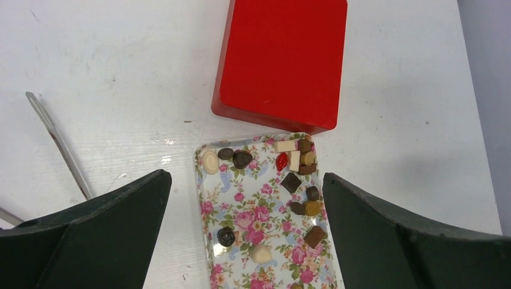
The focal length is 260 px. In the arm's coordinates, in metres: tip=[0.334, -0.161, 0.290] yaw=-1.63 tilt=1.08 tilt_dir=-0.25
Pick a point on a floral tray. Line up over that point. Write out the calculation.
Floral tray: at (245, 200)
Going straight down, the gripper lands at: (193, 184)
Error right in the picture ≈ 0.085 m
Error up in the picture ≈ -0.024 m
Picture right, in the arm's axes = (cos(yaw), sin(yaw)) = (cos(-1.63), sin(-1.63)) = (-0.059, -0.998)
Picture up, in the arm's axes = (-sin(yaw), cos(yaw)) = (0.998, -0.059)
Move = error right × picture right + error up × picture up = 0.085 × (-0.059, -0.998) + (-0.024) × (0.998, -0.059) = (-0.029, -0.083) m
Target = tip + move = (0.334, -0.161) + (-0.029, -0.083) = (0.305, -0.244) m
Length of the move = √((-0.029)² + (-0.083)²) = 0.088 m
Already lined up (within 0.02 m)? 0.088 ≥ 0.02, so no
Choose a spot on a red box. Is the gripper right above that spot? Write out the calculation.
Red box: at (277, 85)
Going straight down, the gripper lands at: (193, 184)
Error right in the picture ≈ 0.112 m
Error up in the picture ≈ 0.152 m
Picture right, in the arm's axes = (cos(yaw), sin(yaw)) = (cos(-1.63), sin(-1.63)) = (-0.059, -0.998)
Picture up, in the arm's axes = (-sin(yaw), cos(yaw)) = (0.998, -0.059)
Move = error right × picture right + error up × picture up = 0.112 × (-0.059, -0.998) + 0.152 × (0.998, -0.059) = (0.145, -0.121) m
Target = tip + move = (0.334, -0.161) + (0.145, -0.121) = (0.479, -0.282) m
Length of the move = √(0.145² + (-0.121)²) = 0.189 m
Lined up (within 0.02 m)? 0.189 ≥ 0.02, so no
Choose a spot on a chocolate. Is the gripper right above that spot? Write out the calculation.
Chocolate: at (314, 236)
Going straight down, the gripper lands at: (193, 184)
Error right in the picture ≈ 0.205 m
Error up in the picture ≈ -0.085 m
Picture right, in the arm's axes = (cos(yaw), sin(yaw)) = (cos(-1.63), sin(-1.63)) = (-0.059, -0.998)
Picture up, in the arm's axes = (-sin(yaw), cos(yaw)) = (0.998, -0.059)
Move = error right × picture right + error up × picture up = 0.205 × (-0.059, -0.998) + (-0.085) × (0.998, -0.059) = (-0.097, -0.200) m
Target = tip + move = (0.334, -0.161) + (-0.097, -0.200) = (0.237, -0.361) m
Length of the move = √((-0.097)² + (-0.200)²) = 0.222 m
Lined up (within 0.02 m)? 0.222 ≥ 0.02, so no
